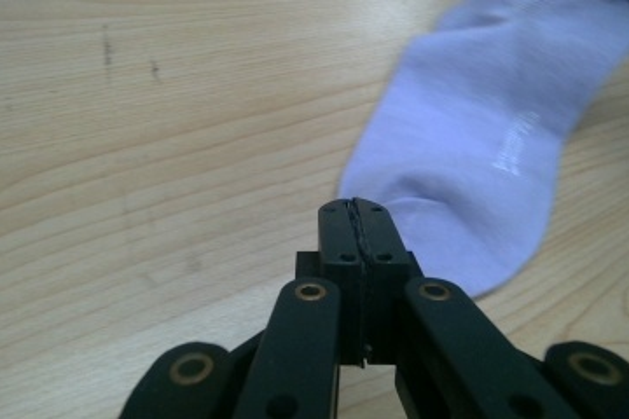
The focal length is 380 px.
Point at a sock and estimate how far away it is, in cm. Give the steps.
Location: (497, 81)
Edges: (401, 66), (560, 150)
Size in the image = √((560 - 401)² + (150 - 66)²) = 180 px
Physical size ≈ 8.1 cm
Distance from the camera = focal length · physical size / size in the image = 380 · 8.1 / 180 = 17.1 cm
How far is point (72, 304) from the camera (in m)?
0.125
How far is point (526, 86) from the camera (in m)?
0.172
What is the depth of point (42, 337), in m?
0.120
